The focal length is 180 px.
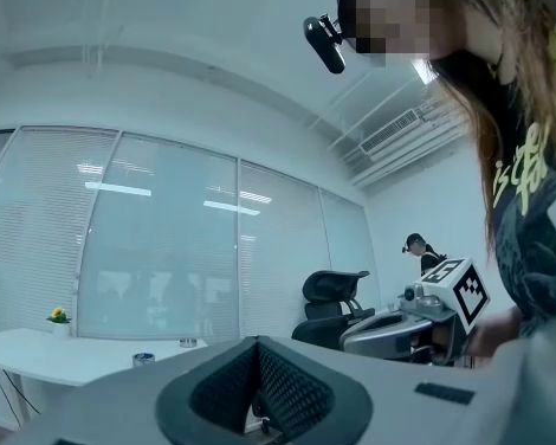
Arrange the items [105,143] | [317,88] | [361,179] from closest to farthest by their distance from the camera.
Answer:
[105,143] → [317,88] → [361,179]

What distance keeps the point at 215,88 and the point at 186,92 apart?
1.413 feet

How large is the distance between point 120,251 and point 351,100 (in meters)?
2.987

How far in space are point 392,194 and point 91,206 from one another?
138.99 inches

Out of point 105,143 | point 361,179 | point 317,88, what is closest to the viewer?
point 105,143

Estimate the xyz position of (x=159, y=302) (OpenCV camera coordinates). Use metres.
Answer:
(-0.719, 0.480, 0.867)

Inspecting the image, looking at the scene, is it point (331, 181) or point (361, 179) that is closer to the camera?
point (331, 181)

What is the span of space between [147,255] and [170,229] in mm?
237

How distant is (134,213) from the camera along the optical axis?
0.960 m

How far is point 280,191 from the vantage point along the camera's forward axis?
71.08 inches

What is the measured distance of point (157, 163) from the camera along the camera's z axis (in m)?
1.176

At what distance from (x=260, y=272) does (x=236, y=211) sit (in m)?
0.537

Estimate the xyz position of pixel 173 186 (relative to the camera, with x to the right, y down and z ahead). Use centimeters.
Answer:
(-76.9, -28.8, 118.7)

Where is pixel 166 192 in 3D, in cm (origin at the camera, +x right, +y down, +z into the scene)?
(-80.2, -23.9, 114.2)

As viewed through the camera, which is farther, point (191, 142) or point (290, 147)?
point (290, 147)

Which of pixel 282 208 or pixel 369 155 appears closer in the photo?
pixel 282 208

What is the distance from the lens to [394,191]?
8.632 feet

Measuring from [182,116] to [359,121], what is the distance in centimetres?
212.0

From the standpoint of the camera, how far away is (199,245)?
114.8cm

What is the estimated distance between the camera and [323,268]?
69.70 inches

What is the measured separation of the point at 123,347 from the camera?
551 millimetres

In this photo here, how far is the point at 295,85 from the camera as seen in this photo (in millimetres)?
1939

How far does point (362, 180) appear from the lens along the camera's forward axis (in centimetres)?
277.2
